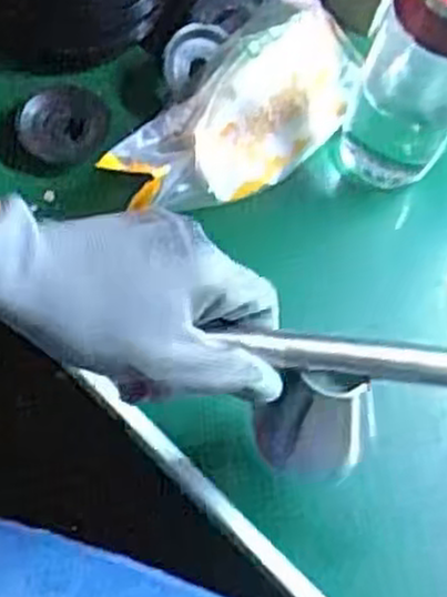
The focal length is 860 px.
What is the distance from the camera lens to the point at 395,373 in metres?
0.422

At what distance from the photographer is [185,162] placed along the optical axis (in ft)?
1.705

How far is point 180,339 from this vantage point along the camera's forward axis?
0.380 m

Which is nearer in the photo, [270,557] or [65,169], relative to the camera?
[270,557]

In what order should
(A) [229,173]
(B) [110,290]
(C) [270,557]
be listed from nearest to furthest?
(B) [110,290]
(C) [270,557]
(A) [229,173]

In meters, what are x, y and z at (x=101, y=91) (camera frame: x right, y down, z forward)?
(-0.084, -0.143, 0.583)

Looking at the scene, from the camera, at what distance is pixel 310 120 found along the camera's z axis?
1.892 feet

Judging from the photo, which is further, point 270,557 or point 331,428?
point 270,557

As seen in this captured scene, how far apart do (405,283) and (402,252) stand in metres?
0.022

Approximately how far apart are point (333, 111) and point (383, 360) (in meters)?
0.231

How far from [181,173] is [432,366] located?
0.630 feet

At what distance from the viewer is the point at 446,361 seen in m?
0.425

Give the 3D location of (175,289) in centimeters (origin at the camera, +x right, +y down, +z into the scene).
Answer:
(-2.1, -0.4, 37.7)

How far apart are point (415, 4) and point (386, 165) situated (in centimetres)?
14.2

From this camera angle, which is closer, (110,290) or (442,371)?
(110,290)

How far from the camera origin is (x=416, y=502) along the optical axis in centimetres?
51.0

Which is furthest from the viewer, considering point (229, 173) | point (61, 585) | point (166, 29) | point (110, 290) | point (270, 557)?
point (166, 29)

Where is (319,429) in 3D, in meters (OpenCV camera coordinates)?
(0.048, 0.065, 0.444)

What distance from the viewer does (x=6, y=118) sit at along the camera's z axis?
1.876 feet

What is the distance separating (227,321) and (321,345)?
0.149 feet

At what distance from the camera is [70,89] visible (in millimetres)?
579

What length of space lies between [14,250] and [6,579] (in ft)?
0.535

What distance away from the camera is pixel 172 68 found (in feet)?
1.920
